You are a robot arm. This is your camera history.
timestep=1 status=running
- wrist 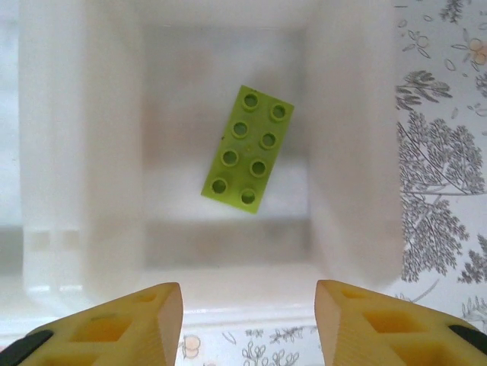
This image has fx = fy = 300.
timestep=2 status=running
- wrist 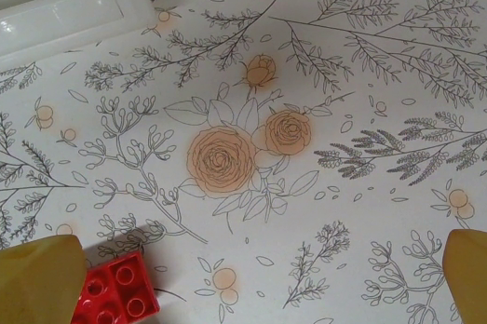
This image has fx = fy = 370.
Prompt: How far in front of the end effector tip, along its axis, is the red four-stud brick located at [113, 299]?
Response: approx. 5.5 cm

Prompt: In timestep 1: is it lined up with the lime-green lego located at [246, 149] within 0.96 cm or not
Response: nope

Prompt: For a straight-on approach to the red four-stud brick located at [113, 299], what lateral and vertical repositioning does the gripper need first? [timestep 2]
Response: left: 7.4 cm and down: 8.9 cm

